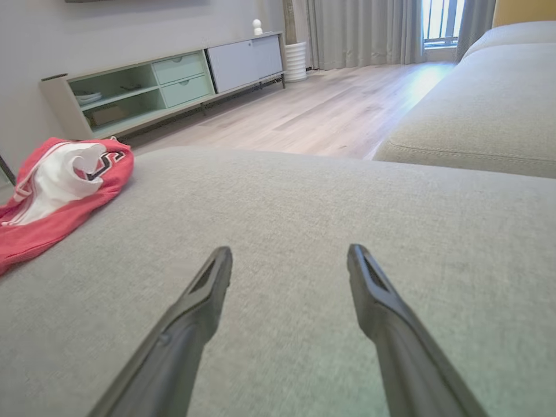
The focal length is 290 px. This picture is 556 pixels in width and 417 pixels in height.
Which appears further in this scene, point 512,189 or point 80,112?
point 80,112

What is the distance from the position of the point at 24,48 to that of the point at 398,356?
7.880ft

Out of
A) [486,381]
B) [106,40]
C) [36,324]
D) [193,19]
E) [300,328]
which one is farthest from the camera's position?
[193,19]

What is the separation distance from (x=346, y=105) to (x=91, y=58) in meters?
1.750

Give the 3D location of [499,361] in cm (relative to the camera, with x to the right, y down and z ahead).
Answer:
(10.0, 6.9, 11.8)

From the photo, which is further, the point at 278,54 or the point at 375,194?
the point at 278,54

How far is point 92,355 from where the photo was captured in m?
0.169

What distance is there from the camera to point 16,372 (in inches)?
6.76

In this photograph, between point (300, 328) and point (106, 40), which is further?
point (106, 40)

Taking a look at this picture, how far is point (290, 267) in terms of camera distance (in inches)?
7.62

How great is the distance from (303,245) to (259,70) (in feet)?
9.091

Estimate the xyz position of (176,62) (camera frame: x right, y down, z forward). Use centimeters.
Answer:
(-70.0, -100.7, 204.9)

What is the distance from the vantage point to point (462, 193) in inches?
9.62

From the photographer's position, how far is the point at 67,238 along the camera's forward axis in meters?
0.300

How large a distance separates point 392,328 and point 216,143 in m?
1.823

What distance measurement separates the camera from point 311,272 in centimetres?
18.7

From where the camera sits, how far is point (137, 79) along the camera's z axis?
2044mm

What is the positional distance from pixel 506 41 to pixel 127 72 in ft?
7.182

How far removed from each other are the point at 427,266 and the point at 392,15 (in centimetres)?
374.7

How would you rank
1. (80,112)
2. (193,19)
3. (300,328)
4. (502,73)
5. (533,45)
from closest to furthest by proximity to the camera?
(300,328) < (502,73) < (533,45) < (80,112) < (193,19)

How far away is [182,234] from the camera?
25.7cm

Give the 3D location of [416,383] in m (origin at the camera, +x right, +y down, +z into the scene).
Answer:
(0.030, 0.037, 0.057)

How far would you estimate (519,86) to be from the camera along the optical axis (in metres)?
0.549
